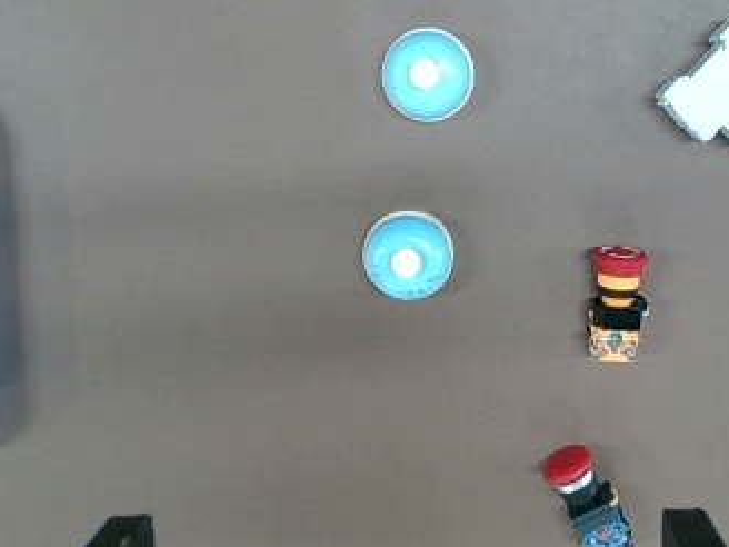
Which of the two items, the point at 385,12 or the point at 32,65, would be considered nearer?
the point at 385,12

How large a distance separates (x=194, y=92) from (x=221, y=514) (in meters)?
0.320

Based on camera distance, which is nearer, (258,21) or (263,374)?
(258,21)

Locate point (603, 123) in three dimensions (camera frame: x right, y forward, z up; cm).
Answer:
(16.7, 58.1, 10.5)

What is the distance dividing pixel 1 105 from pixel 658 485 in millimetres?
556

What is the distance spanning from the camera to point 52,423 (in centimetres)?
69.3

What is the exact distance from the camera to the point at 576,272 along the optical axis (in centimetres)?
60.6

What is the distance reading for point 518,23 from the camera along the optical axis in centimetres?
57.6

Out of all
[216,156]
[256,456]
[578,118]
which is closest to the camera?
[578,118]

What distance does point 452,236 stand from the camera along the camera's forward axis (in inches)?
24.21

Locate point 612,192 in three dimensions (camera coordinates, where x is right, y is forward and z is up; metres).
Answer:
(0.175, 0.590, 0.057)

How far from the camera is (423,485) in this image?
0.658 m

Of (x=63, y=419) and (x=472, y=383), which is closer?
(x=472, y=383)

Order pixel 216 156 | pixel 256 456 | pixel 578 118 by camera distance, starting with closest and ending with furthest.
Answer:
pixel 578 118, pixel 216 156, pixel 256 456

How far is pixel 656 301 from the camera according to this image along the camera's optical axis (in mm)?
601

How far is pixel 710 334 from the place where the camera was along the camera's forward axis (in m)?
0.600

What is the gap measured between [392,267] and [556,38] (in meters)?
0.194

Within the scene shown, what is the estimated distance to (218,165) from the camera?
630 mm

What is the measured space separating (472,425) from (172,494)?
0.237 m

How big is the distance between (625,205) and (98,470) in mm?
445

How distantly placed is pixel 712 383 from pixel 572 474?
122mm

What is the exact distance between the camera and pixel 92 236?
0.656 m

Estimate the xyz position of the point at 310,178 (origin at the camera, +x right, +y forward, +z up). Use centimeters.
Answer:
(-3.8, 62.2, 6.8)
